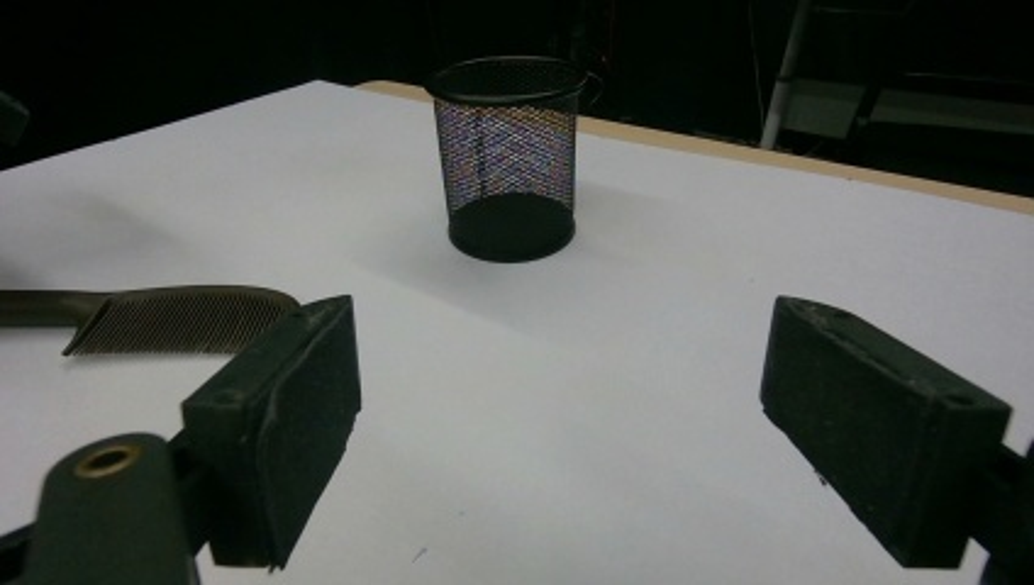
Question: How long is the cup, as best you can tell?
a: 12.5 centimetres b: 17.9 centimetres
Answer: a: 12.5 centimetres

Question: I need the width of the cup.
a: 51.1 centimetres b: 26.9 centimetres c: 14.2 centimetres d: 7.5 centimetres
Answer: d: 7.5 centimetres

Question: What distance is there between the handle at 30,308 and the long dark brown utensil at 176,320?
a: 7.8 centimetres b: 5.1 centimetres
Answer: a: 7.8 centimetres

Question: Range to the cup?
a: 55.7 centimetres b: 107.3 centimetres c: 28.9 centimetres d: 15.0 centimetres
Answer: c: 28.9 centimetres

